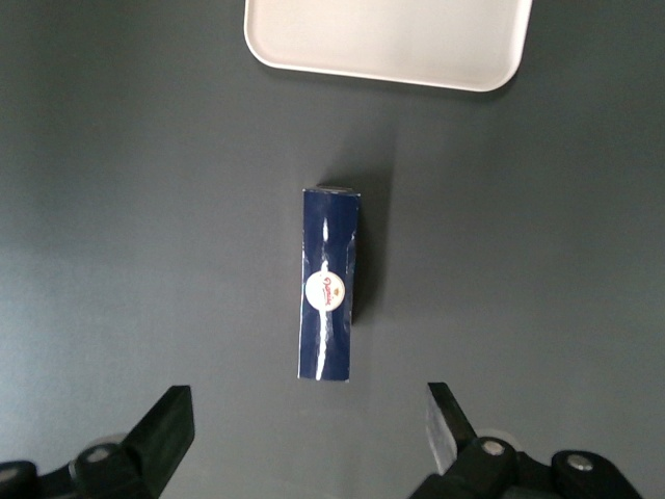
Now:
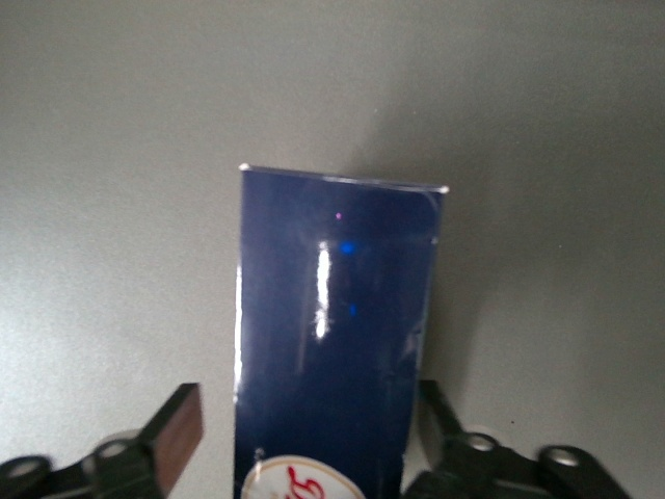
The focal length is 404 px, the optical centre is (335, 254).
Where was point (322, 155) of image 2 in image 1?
[312, 171]
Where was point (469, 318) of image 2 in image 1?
[383, 246]
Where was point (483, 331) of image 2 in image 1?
[390, 252]
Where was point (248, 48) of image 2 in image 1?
[275, 120]
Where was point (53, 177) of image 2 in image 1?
[171, 183]
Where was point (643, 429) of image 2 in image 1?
[461, 293]
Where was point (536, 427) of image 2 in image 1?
[416, 296]
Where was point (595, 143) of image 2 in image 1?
[434, 165]
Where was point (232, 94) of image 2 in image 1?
[267, 141]
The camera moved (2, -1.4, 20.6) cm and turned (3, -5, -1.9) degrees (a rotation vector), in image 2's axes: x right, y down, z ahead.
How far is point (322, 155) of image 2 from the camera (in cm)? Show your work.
In image 1: (312, 171)
Lens distortion: small
Corrected for the turn = (312, 171) rotated by (-3, 5, 1.9) degrees = (350, 193)
Parallax in y = 193 - 155 = 38 px
Pixels from centre = 193 - 254 = -61 px
Depth = (focal length * move down - pixels from centre * move ahead) / parallax = (404 * (-1.4) - (-61) * 20.6) / 38 = (-565.6 - (-1256.6)) / 38 = 691 / 38 = 18.2 cm
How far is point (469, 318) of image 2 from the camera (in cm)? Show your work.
In image 1: (383, 246)
Lens distortion: small
Corrected for the turn = (383, 246) rotated by (-3, 5, 1.9) degrees = (419, 269)
Parallax in x = 419 - 469 = -50 px
Pixels from centre = 419 - 335 = 84 px
Depth = (focal length * move right - pixels from centre * move ahead) / parallax = (404 * 2 - 84 * 20.6) / (-50) = (808 - 1730.4) / (-50) = -922.4 / (-50) = 18.4 cm
